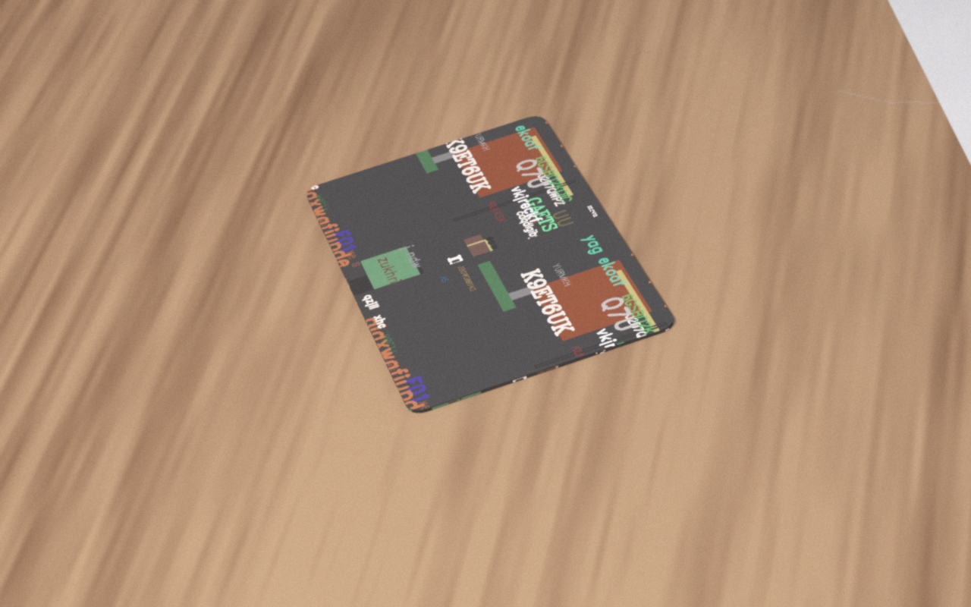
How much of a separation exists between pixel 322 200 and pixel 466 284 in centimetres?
4.9

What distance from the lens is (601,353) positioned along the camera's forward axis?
0.51m

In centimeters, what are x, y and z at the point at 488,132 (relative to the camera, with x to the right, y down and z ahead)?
(0.1, -3.7, 57.8)

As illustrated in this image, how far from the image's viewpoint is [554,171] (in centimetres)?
56.2

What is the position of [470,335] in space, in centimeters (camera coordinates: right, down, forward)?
(-0.3, 0.6, 52.1)

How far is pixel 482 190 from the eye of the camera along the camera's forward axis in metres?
0.56

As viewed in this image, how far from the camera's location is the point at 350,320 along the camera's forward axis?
53.4 cm

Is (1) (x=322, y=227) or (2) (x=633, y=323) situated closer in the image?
(2) (x=633, y=323)

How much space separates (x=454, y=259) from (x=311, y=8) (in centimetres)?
11.8

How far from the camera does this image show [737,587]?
0.45 metres

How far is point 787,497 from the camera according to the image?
468 mm

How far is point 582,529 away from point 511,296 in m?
0.07

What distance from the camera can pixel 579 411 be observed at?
49.7cm

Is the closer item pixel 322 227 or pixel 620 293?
pixel 620 293

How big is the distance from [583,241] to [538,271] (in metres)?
0.01

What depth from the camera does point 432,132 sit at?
1.917 ft
